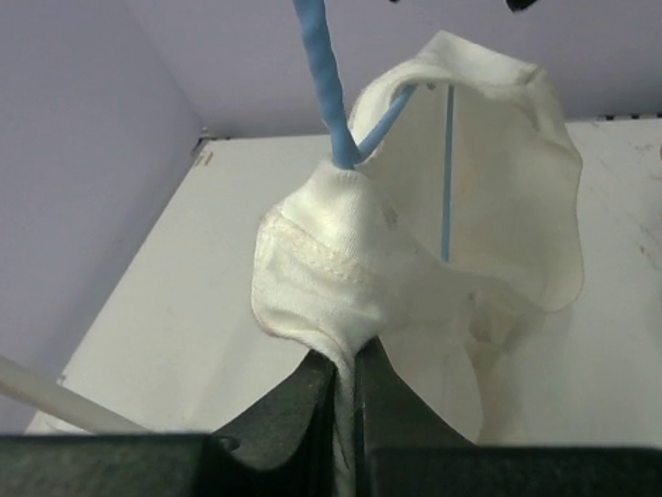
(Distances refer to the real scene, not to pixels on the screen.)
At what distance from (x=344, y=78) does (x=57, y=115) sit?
39.1 cm

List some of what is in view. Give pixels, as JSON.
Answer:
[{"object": "t-shirt", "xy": [409, 242]}]

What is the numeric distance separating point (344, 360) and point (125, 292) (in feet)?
2.419

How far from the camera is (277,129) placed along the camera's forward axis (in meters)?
0.952

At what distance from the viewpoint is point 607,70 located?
669 millimetres

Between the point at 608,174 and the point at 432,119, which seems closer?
the point at 432,119

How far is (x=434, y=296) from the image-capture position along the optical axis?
167mm

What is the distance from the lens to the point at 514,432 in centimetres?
47.1

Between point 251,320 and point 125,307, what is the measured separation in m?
0.208

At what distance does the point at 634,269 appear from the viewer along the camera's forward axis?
52.7cm

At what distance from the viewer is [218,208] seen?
2.741 feet

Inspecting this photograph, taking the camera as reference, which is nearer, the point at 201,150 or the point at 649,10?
the point at 649,10

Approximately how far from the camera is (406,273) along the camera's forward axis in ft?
0.472

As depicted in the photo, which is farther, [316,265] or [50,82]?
[50,82]

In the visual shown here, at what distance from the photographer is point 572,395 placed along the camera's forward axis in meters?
0.472

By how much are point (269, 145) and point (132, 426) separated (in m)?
0.499

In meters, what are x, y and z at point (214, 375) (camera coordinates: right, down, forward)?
(-0.133, 0.146, 0.636)

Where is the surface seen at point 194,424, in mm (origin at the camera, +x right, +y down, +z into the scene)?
(-148, 191, 605)
